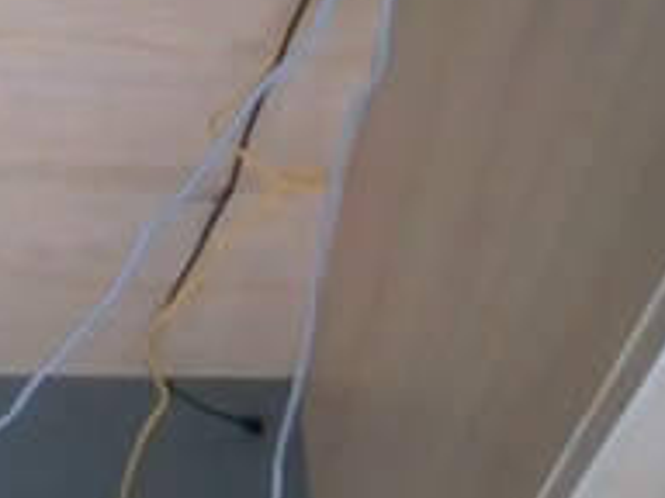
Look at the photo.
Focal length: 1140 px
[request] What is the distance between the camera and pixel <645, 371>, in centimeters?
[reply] 50.8 cm.
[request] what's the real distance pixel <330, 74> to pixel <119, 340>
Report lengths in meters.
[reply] 0.413 m.
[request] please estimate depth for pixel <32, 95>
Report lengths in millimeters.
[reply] 982 mm.
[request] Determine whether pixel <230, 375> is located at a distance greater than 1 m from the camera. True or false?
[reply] True.
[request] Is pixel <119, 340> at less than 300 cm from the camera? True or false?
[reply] True.
